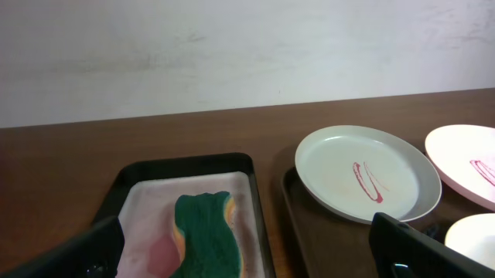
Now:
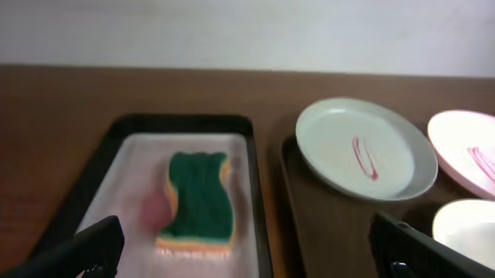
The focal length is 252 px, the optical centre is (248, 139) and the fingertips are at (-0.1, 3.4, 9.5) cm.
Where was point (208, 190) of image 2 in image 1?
[214, 231]
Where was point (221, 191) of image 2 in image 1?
[227, 231]
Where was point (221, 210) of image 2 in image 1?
[228, 250]
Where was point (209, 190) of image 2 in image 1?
[214, 231]
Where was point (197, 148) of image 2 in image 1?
[201, 189]
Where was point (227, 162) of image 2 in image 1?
[230, 200]
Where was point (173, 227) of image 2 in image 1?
[181, 273]
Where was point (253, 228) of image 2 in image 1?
[261, 265]
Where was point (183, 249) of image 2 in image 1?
out of view
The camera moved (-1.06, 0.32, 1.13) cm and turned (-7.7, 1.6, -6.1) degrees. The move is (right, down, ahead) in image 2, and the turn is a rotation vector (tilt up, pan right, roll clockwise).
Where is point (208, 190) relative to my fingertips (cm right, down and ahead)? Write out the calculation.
Match in image 1: (214, 231)
Lens distortion: small
Corrected for the turn = (214, 231) rotated by (7.7, -1.6, 6.1) degrees = (201, 190)
Shift in x = 201 - 208 = -7 px, too small to triangulate
Depth ≈ 25.9 cm
Right of the camera = (x - centre x) * depth / focal length = (208 - 248) * 25.9 / 252 = -4.1 cm
Down from the camera = (y - centre y) * depth / focal length = (190 - 139) * 25.9 / 252 = 5.2 cm
From the fingertips = (right, down, depth) - fingertips = (-4.1, 5.2, 25.9) - (-0.1, 3.4, 9.5) = (-4.0, 1.8, 16.4) cm
Between the fingers? no
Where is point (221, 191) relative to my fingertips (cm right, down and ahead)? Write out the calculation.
Match in image 1: (227, 231)
Lens distortion: small
Corrected for the turn = (227, 231) rotated by (7.7, -1.6, 6.1) degrees = (213, 192)
Shift in x = 213 - 221 = -8 px, too small to triangulate
Depth ≈ 26.0 cm
Right of the camera = (x - centre x) * depth / focal length = (221 - 248) * 26.0 / 252 = -2.8 cm
Down from the camera = (y - centre y) * depth / focal length = (191 - 139) * 26.0 / 252 = 5.4 cm
From the fingertips = (right, down, depth) - fingertips = (-2.8, 5.4, 26.0) - (-0.1, 3.4, 9.5) = (-2.7, 2.0, 16.5) cm
Between the fingers? no
